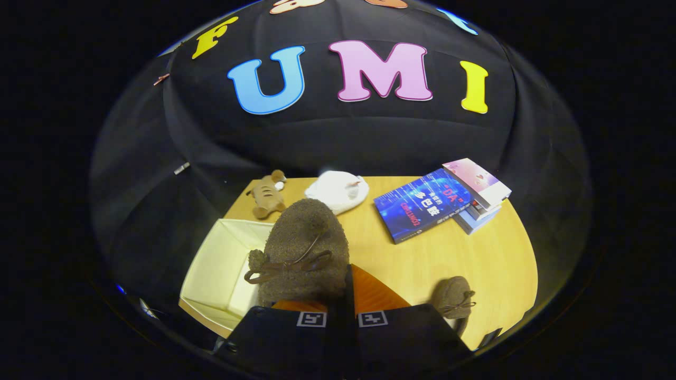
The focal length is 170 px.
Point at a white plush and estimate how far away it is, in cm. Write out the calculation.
Pixel: (338, 191)
Edges: (318, 178), (361, 203)
Size in pixels = sqrt((361 - 318)^2 + (203 - 178)^2) = 50 px
True size: about 15.5 cm
Distance from the camera = focal length * true size / size in pixels = 170 * 15.5 / 50 = 52.7 cm
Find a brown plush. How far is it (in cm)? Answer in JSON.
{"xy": [268, 195], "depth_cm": 58.4}
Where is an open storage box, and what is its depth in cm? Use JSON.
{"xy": [216, 269], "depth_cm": 31.8}
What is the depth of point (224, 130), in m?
0.638
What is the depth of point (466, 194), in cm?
40.5
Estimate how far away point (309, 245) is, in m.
0.132
